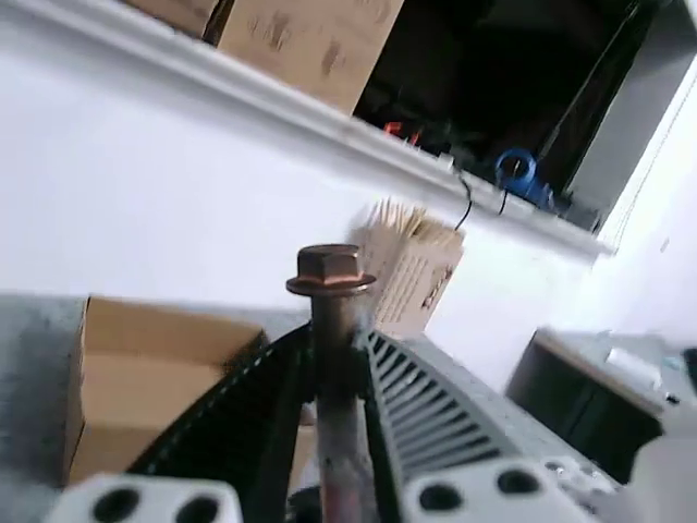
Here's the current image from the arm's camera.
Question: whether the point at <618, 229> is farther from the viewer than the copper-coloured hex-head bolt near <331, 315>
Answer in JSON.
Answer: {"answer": true}

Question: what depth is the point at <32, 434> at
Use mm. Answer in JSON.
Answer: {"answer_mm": 306}

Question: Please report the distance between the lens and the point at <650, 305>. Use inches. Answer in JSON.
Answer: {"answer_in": 63.6}

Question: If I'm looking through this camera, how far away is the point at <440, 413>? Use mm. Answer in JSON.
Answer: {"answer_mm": 90}

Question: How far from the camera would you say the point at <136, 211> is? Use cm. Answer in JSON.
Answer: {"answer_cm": 48.5}

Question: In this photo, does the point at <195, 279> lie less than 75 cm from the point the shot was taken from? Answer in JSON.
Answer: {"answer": true}

